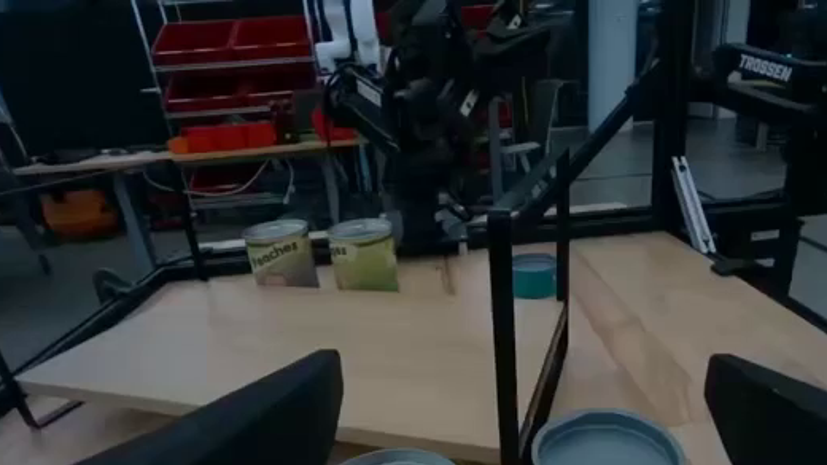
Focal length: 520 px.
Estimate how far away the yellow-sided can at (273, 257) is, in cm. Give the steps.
True size ~ 6.2 cm
Edge pixels: (250, 262), (311, 250)
Apparent size = sqrt((311 - 250)**2 + (262 - 250)**2) = 62 px
Distance = focal length * true size / apparent size = 520 * 6.2 / 62 = 52.0 cm
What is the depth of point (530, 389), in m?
0.34
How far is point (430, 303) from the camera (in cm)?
47.1
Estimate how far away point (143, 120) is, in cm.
349.2
